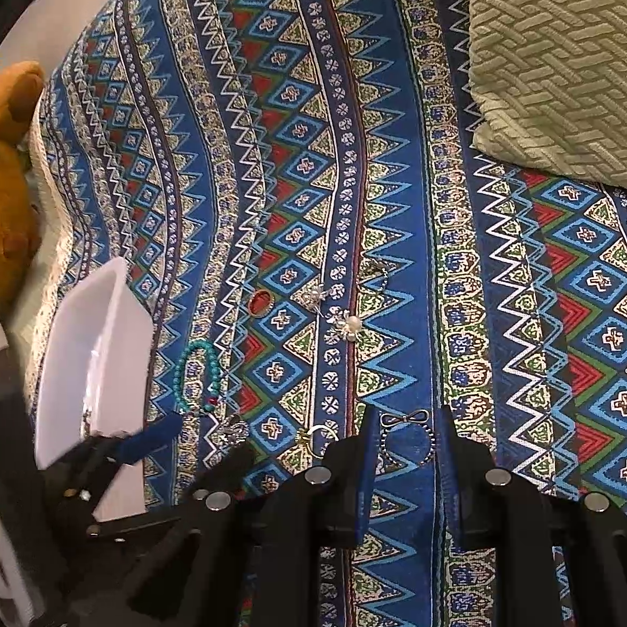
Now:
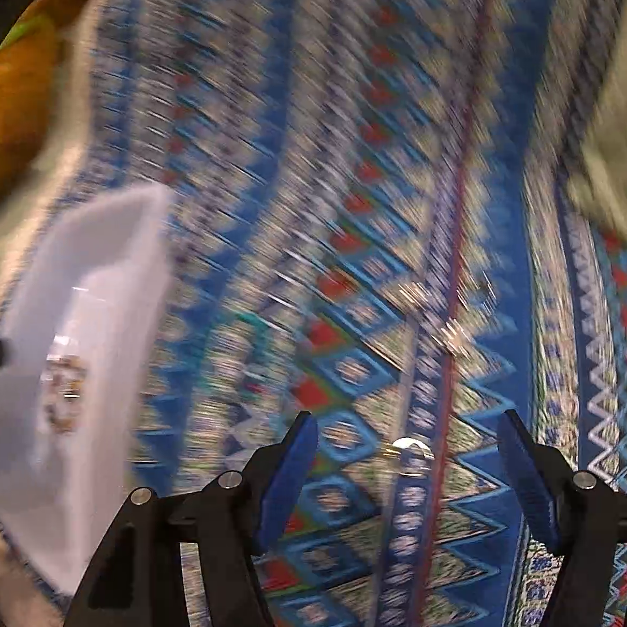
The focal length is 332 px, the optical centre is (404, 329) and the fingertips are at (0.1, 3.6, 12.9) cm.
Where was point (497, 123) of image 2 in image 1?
[382, 99]
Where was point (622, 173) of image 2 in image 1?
[516, 101]
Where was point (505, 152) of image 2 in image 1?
[399, 122]
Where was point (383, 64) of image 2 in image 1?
[263, 90]
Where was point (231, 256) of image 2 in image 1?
[188, 296]
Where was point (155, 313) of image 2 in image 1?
[148, 355]
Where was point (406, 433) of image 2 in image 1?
[318, 420]
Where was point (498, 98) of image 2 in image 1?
[373, 75]
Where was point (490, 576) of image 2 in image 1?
[409, 556]
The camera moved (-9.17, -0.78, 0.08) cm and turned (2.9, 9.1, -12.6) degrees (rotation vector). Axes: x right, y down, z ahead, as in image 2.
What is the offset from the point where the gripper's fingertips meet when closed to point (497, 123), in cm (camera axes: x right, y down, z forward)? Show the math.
Same point in image 1: (382, 99)
Lens distortion: too large to triangulate
Depth ≈ 23.6 cm
Right of the camera ≈ 8.0 cm
Down from the camera ≈ -17.6 cm
From the fingertips = (right, down, depth) - fingertips = (8.0, -17.6, 23.6) - (0.1, 3.6, 12.9) = (7.9, -21.2, 10.7) cm
Between the fingers? no
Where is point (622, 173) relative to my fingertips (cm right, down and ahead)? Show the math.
Same point in image 1: (516, 101)
Lens distortion: too large to triangulate
Depth ≈ 20.3 cm
Right of the camera ≈ 17.6 cm
Down from the camera ≈ -12.6 cm
From the fingertips = (right, down, depth) - fingertips = (17.6, -12.6, 20.3) - (0.1, 3.6, 12.9) = (17.5, -16.2, 7.4) cm
Between the fingers? no
